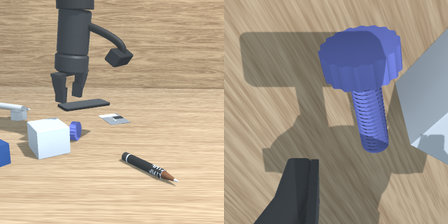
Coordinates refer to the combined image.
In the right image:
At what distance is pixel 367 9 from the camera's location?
0.16m

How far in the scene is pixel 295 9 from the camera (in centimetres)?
16.3

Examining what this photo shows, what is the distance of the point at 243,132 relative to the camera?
216 millimetres

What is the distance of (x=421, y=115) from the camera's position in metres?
0.16

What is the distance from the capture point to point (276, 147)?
225 millimetres

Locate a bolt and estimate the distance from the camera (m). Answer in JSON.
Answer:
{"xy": [362, 71], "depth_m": 0.142}

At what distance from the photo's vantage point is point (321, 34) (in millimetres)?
172

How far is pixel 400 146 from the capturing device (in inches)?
8.83
